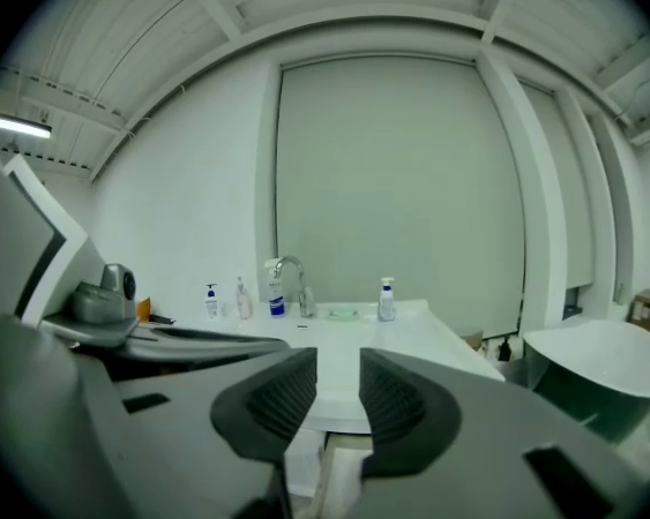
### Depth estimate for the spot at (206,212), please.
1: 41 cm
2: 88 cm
2: 88 cm

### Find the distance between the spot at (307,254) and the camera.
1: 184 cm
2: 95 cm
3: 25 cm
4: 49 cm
2: 95 cm

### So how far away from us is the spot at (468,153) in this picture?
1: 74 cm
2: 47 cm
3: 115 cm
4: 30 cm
1: 74 cm

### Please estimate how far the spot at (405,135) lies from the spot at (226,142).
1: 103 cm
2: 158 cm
1: 103 cm

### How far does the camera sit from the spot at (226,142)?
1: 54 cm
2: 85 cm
2: 85 cm

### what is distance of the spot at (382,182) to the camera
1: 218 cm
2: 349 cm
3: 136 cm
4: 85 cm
4: 85 cm

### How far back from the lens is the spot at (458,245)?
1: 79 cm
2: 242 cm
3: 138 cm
1: 79 cm

